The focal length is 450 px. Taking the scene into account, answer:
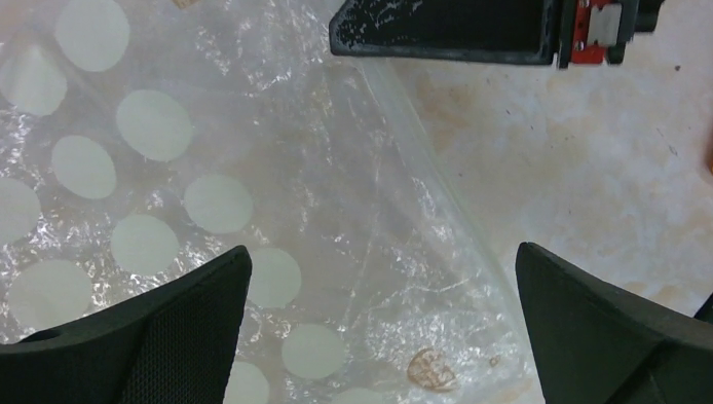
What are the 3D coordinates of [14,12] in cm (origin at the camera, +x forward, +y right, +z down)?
(25.3, -18.7, -10.4)

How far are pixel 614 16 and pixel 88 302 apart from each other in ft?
0.849

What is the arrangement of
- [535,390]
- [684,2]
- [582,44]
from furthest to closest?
[684,2] > [535,390] > [582,44]

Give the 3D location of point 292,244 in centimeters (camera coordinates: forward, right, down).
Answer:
(25.2, -3.5, 2.4)

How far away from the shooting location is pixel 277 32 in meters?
0.269

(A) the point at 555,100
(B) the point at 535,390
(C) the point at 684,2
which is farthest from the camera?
(C) the point at 684,2

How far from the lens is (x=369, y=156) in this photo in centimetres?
26.4

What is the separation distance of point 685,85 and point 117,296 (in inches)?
15.24

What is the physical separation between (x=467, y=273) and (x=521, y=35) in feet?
0.539

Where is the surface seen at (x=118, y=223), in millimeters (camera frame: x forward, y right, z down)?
(243, -126, 11)

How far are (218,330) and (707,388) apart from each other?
10.6 cm

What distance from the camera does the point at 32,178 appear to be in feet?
0.793

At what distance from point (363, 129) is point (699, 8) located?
273mm

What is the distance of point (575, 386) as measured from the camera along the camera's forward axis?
0.101 m

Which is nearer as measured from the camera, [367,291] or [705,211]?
[367,291]

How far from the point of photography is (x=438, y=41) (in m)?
0.141

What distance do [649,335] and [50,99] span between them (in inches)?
11.38

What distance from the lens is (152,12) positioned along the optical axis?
260mm

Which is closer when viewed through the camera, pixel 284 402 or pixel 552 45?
pixel 552 45

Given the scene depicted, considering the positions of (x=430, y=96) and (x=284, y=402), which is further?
(x=430, y=96)

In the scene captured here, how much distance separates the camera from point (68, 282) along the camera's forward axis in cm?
23.6

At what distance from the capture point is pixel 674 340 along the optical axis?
69 millimetres

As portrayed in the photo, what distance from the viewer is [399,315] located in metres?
0.253
